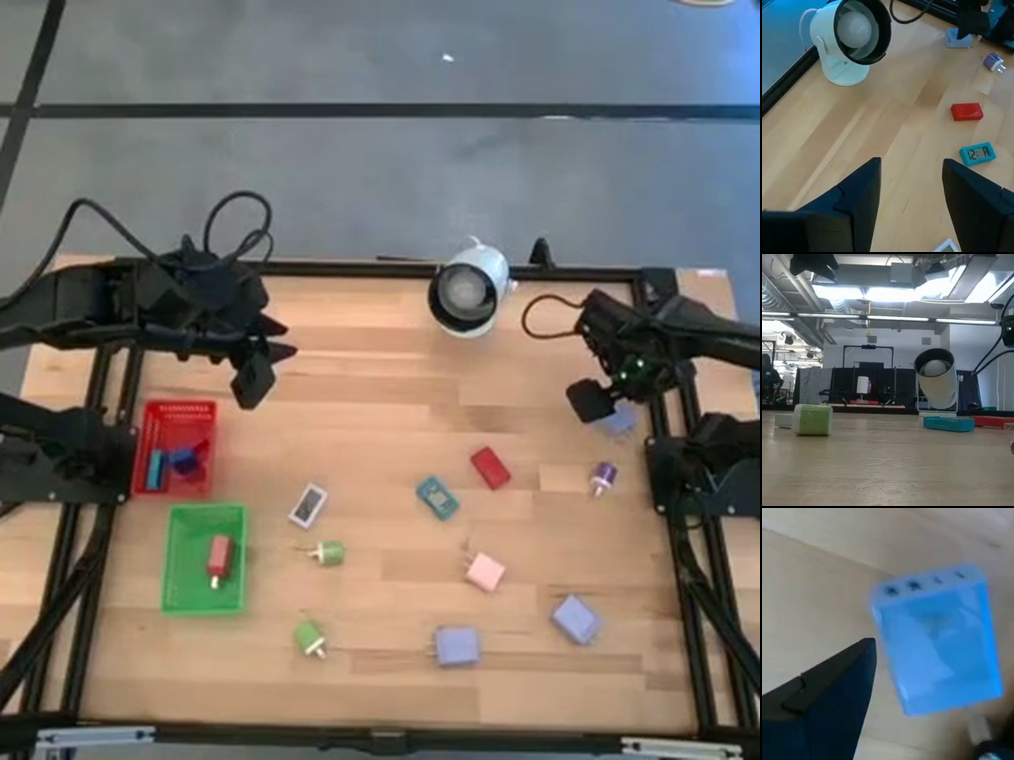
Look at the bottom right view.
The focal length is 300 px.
What width must the gripper clear to close on the lavender block at (937, 643)?
4.6 centimeters
How far off is the lavender block at (937, 643) from whoever took this picture?
12.2 centimeters
